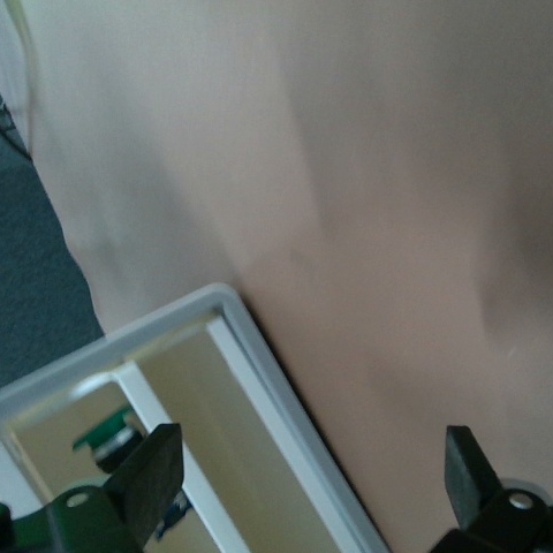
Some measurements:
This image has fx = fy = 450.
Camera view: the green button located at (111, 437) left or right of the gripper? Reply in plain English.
To line up with the green button located at (111, 437), the gripper must shift left.
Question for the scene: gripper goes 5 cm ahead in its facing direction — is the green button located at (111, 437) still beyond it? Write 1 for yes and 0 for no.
1
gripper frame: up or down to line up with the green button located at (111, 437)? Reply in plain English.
To aim directly at the green button located at (111, 437), the end effector must shift, in its own frame, down.
